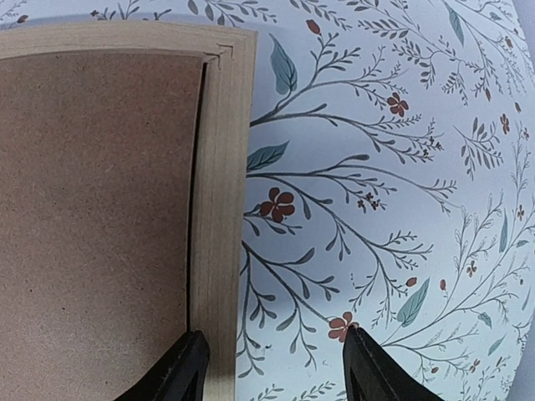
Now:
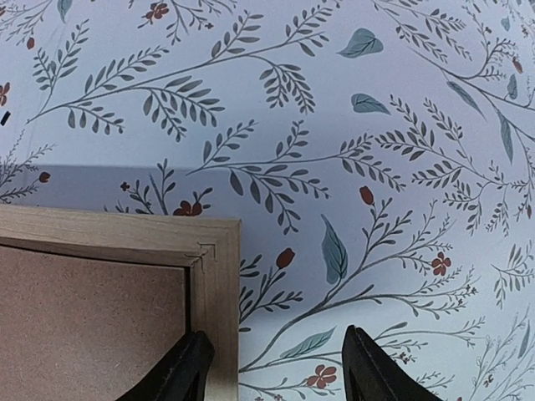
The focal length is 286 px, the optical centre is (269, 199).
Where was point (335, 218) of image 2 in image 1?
[283, 38]
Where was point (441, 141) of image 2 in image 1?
[386, 5]
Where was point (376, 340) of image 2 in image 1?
[336, 168]
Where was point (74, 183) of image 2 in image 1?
[49, 17]
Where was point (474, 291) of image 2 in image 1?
[439, 146]
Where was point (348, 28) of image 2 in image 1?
out of view
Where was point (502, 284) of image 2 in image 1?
[470, 152]
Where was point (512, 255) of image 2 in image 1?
[475, 126]
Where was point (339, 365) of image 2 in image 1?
[297, 192]
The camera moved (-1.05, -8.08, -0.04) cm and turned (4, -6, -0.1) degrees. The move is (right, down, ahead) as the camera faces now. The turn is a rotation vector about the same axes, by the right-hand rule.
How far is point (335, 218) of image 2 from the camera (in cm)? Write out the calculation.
In image 1: (283, 38)
Lens distortion: too large to triangulate
Estimated depth ≈ 13.2 cm
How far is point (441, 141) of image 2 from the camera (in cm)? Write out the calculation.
In image 1: (386, 5)
Lens distortion: too large to triangulate
Estimated depth ≈ 14.4 cm
